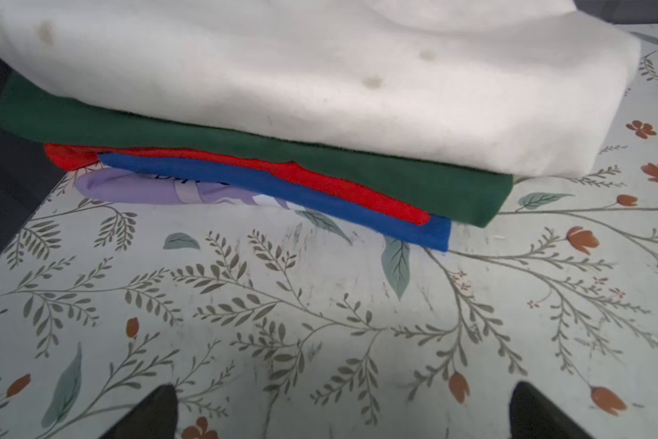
Shift needed to aim at the dark green t-shirt near [225, 140], excluding any forward motion in cm? Use signs: + is left and down.
Answer:
[5.4, -4.4]
Shift needed to aim at the lilac garment near [133, 185], excluding any forward motion in cm? Count left and down as positive.
Answer:
[12.4, -1.0]
how far away is the lilac garment near [133, 185] from the camera in this shot
Use cm.
Answer:
20.2
Project the fingertip-to-dark green t-shirt near [225, 140] vector onto the approach axis: how long is it in cm?
Answer:
9.7
